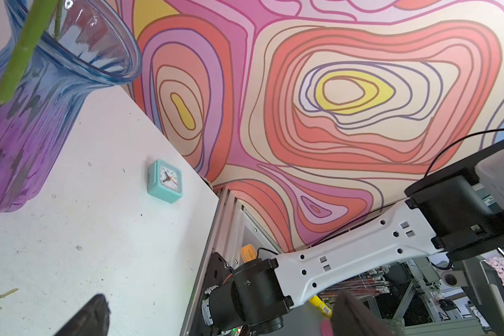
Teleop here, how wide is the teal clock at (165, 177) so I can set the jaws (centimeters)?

Roughly 6.6 centimeters.

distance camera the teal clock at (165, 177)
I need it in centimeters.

Approximately 48.7 centimeters.

